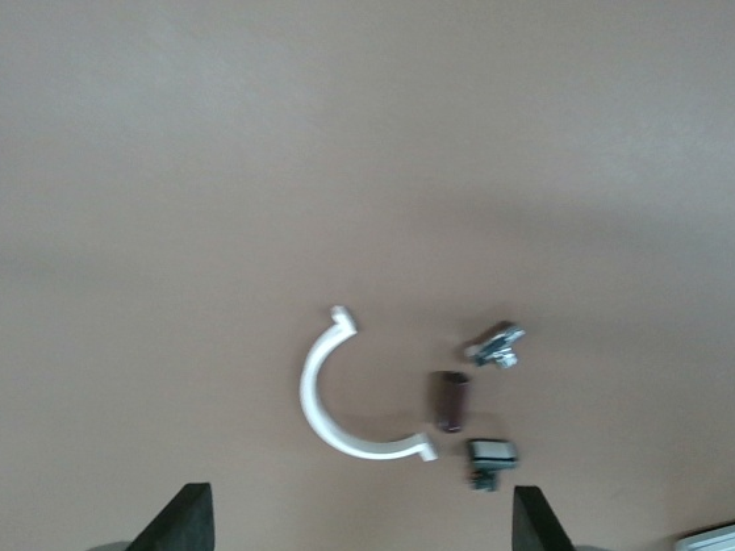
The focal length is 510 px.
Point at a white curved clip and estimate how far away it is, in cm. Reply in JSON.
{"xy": [325, 426], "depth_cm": 54.9}
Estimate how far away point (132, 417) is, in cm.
55.3
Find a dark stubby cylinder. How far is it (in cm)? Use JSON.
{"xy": [452, 384], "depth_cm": 53.3}
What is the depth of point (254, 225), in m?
0.49
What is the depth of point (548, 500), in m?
0.62
